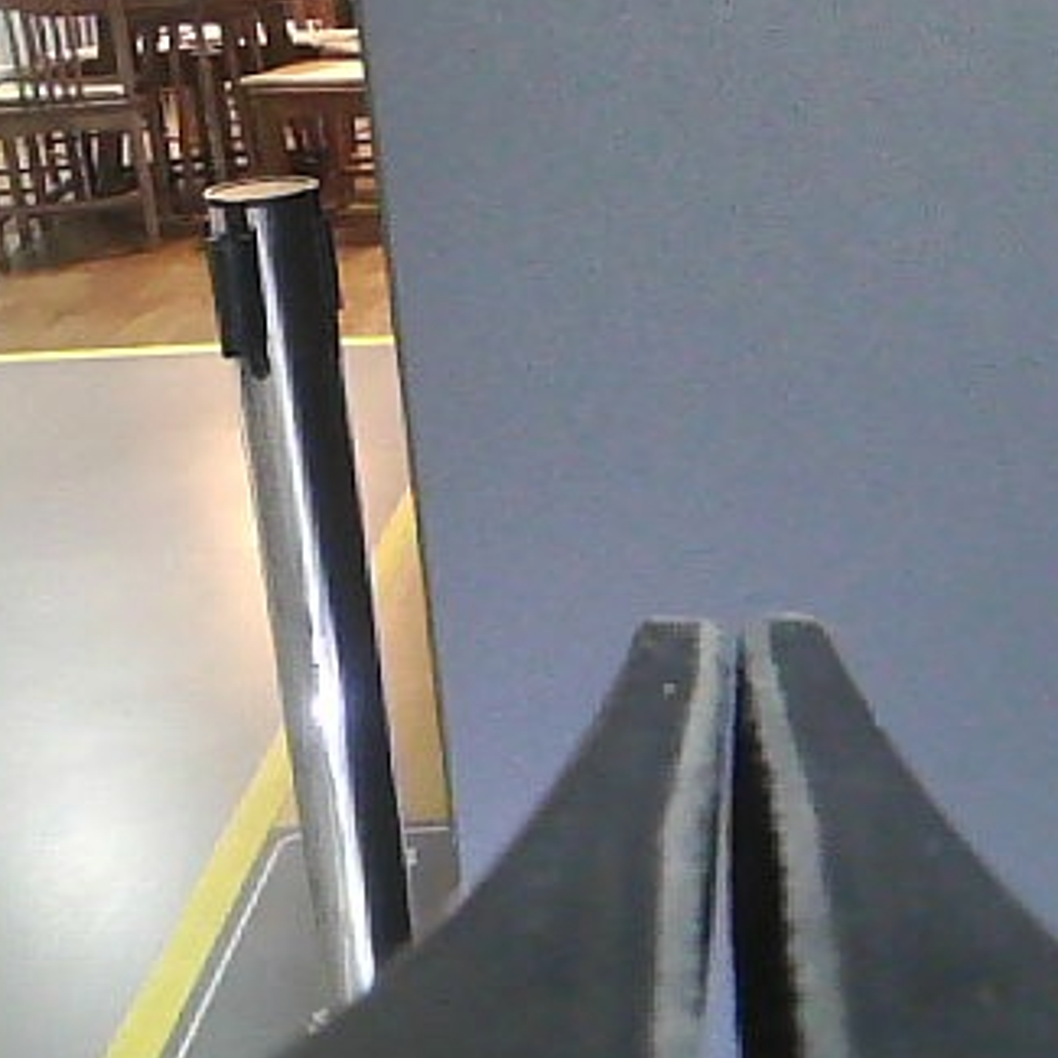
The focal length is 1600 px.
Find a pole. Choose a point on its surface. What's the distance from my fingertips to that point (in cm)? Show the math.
Where the fingertips would meet: at (745, 735), depth ~ 12.0 cm
Pole: at (268, 239), depth ~ 87.1 cm
Ahead = object depth - fingertip depth = 87.1 - 12.0 = 75.1 cm
Right of the fingertips ~ -25.8 cm
Down from the fingertips ~ -8.2 cm
Straight-line distance = sqrt(ahead**2 + right**2 + down**2) = sqrt(75.1**2 + (-25.8)**2 + (-8.2)**2) = 79.8 cm
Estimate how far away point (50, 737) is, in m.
2.052
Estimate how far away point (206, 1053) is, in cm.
148.1
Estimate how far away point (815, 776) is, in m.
0.091
